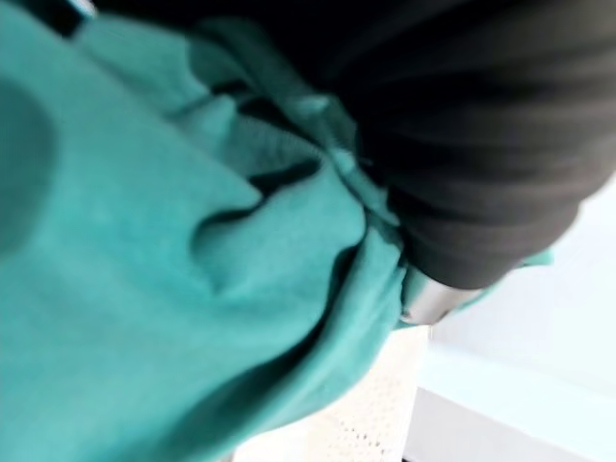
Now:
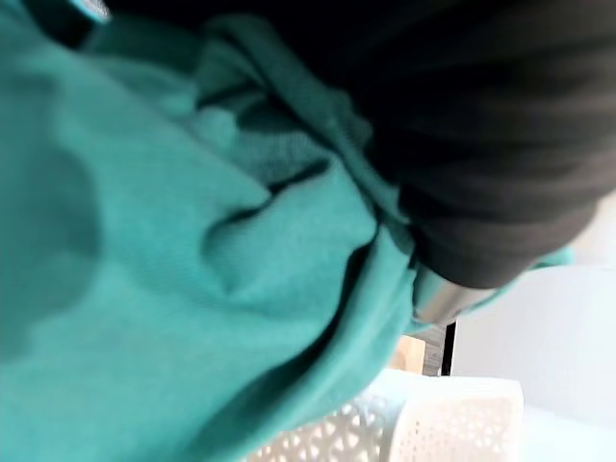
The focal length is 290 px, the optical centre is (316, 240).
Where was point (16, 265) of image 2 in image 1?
out of view
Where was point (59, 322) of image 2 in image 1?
out of view
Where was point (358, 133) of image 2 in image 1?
moved
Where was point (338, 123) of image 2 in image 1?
moved
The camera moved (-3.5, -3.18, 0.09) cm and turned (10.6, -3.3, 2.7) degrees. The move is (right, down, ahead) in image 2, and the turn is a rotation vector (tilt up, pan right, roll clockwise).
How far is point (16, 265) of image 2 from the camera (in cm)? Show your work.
Same point in image 1: out of view, so can't triangulate
Depth ≈ 5.3 cm
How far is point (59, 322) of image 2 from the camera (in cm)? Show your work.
Same point in image 1: out of view, so can't triangulate
Depth ≈ 5.5 cm
